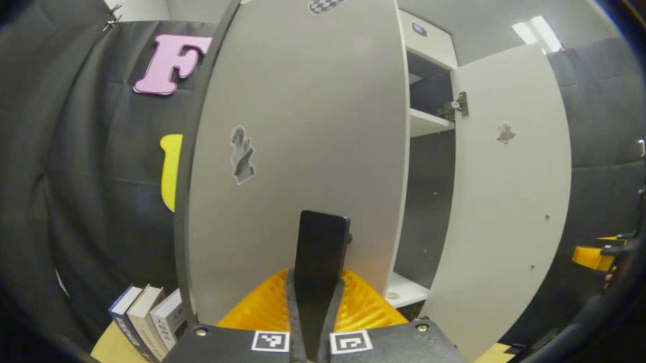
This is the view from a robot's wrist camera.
Of the surface at [126, 125] and the surface at [447, 5], the lower depth value goes to the surface at [447, 5].
The surface at [146, 169] lies at roughly 0.556 metres from the camera.
Looking through the camera, the surface at [187, 38] is about 0.612 metres away.
A straight line from the surface at [126, 125] to the surface at [113, 155] would be 0.123 metres long.
The image puts the surface at [134, 139] at a depth of 0.540 metres.
